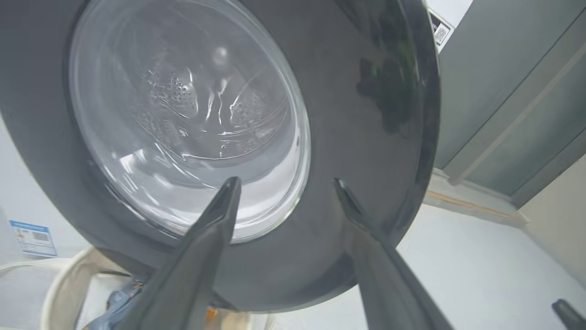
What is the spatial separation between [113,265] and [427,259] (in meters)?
1.322

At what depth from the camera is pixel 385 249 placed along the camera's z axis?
6.9 cm

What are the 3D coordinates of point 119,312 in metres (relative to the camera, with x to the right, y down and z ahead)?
(-0.281, 0.247, 0.347)

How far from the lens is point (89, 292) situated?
0.379 metres

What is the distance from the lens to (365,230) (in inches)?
3.01

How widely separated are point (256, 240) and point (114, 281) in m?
0.353

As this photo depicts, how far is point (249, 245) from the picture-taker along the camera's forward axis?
280mm

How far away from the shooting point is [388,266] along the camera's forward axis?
0.212 ft

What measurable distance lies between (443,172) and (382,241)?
240.9 centimetres

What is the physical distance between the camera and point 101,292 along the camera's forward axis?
0.386 m

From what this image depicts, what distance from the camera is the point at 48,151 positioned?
296 mm

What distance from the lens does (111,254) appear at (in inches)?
12.20

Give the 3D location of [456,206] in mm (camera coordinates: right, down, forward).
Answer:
(1304, 364, 1751)

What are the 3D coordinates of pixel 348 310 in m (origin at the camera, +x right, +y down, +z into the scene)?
(0.184, 0.498, 0.732)

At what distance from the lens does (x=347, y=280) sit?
0.745 feet

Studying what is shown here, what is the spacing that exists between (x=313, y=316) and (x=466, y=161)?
195.7 cm
